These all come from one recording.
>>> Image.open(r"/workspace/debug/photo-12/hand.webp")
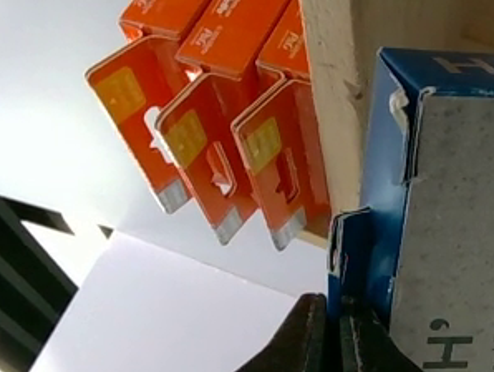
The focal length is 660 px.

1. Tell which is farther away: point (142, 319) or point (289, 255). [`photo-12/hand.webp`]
I think point (142, 319).
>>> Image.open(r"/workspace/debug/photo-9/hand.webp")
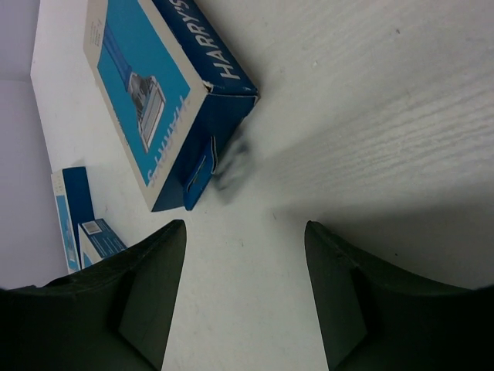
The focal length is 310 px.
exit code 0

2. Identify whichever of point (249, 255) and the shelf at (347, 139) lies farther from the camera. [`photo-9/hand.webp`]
Point (249, 255) is the more distant one.
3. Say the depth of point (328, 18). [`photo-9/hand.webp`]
The camera is 129 mm from point (328, 18).
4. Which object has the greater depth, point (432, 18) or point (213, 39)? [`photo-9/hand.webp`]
Point (213, 39) is the farther one.
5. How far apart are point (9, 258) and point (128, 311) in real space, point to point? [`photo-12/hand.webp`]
It comes to 1830 mm.
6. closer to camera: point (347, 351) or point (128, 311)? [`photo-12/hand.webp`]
Point (347, 351) is the nearer one.
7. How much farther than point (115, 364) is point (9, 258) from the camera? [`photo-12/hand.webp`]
Roughly 1708 mm.
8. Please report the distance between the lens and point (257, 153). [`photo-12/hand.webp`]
It's about 212 mm away.
